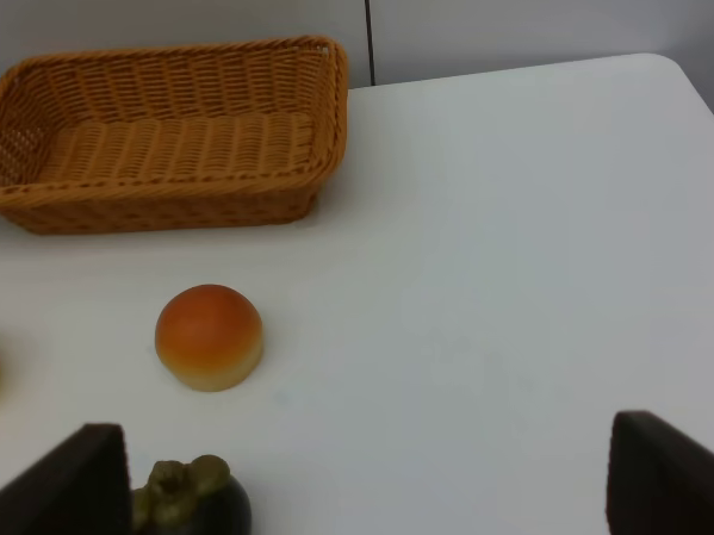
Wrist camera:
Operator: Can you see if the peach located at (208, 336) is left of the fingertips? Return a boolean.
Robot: true
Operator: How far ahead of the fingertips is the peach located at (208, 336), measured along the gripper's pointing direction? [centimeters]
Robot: 28.2 centimeters
